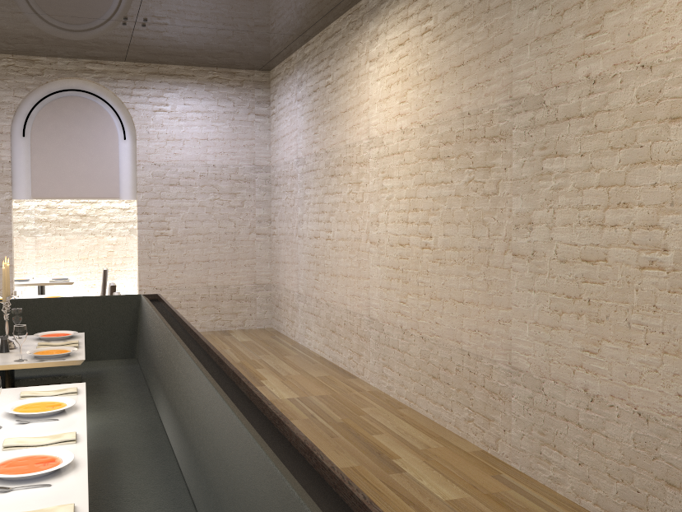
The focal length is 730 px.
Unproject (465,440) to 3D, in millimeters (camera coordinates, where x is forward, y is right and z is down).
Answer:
(5480, 929, 1380)

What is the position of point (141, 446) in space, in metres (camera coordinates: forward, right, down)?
(3.95, -1.07, 1.03)

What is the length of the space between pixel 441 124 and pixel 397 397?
2528 mm

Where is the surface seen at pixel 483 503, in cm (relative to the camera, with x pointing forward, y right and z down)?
(429, 83, 144)

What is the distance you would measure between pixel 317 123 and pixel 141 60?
3.04m

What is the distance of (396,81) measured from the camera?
257 inches

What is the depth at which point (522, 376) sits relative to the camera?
4773 mm

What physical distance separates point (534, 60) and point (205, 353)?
106 inches

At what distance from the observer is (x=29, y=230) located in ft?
36.9

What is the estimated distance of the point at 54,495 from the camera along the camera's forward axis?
243 cm

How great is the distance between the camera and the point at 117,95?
33.3 feet

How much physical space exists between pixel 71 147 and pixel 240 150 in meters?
2.35

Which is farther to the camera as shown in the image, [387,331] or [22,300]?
[387,331]

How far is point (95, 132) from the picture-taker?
1016cm

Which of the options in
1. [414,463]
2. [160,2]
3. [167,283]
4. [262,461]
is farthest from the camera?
[167,283]

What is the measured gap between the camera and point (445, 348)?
5783 mm

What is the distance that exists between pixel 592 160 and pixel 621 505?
6.13 feet

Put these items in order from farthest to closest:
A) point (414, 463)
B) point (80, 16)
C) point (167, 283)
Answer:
point (167, 283), point (80, 16), point (414, 463)

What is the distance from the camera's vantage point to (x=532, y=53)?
4.57 m

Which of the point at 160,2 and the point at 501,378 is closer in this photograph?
the point at 501,378

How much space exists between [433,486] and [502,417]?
2.55 ft

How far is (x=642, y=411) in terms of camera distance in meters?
3.75

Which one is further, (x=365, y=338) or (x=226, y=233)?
(x=226, y=233)
